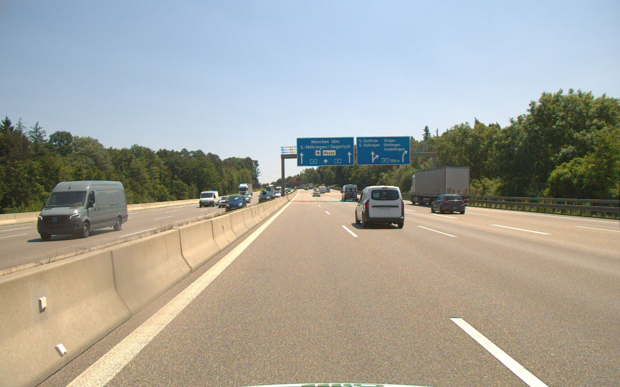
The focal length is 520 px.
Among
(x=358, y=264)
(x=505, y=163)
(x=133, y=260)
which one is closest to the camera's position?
(x=133, y=260)

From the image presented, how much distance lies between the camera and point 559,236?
1795 centimetres

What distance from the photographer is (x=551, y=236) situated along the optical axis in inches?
712

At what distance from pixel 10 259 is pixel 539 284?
48.4ft

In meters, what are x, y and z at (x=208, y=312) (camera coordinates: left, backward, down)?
(1.35, -6.58, 1.48)

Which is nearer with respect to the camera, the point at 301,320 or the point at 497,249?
the point at 301,320

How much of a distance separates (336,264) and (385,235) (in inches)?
317

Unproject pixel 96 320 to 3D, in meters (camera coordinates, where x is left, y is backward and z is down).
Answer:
(2.27, -5.42, 1.29)

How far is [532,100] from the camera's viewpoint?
58.5 meters

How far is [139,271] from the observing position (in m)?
7.22

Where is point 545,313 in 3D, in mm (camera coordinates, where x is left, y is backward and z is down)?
(-2961, -6709, 1509)

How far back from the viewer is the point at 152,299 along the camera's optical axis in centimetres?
715

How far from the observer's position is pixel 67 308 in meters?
4.96

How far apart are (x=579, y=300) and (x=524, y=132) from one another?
2199 inches

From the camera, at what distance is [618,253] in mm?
13309

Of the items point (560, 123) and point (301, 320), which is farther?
point (560, 123)

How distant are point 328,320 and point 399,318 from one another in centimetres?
87

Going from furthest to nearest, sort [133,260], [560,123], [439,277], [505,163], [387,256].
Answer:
[505,163] > [560,123] > [387,256] > [439,277] > [133,260]

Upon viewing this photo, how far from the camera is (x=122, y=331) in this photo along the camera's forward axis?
18.5ft

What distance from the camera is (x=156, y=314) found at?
6.41 metres

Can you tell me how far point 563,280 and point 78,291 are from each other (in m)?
7.73

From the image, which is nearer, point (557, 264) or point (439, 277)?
point (439, 277)

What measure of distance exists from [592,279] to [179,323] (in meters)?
7.23
